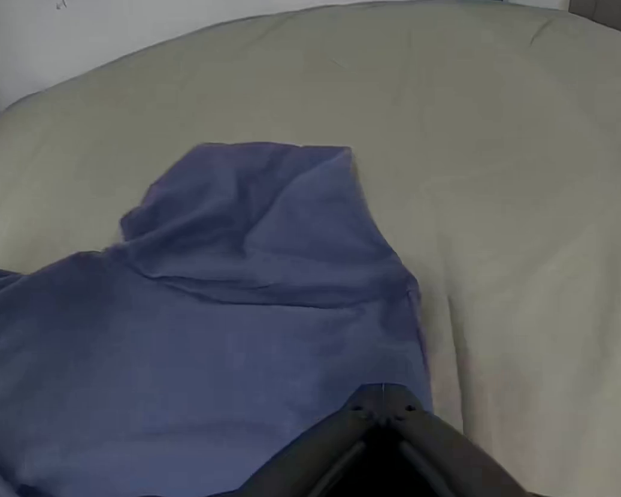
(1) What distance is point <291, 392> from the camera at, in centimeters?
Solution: 16.8 cm
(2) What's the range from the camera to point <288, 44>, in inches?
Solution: 20.7 in
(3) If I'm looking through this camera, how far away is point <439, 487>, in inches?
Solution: 2.3 in
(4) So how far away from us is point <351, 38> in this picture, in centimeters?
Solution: 49.6 cm
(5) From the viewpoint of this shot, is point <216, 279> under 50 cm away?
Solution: yes
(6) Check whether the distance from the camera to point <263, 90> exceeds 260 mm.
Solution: yes
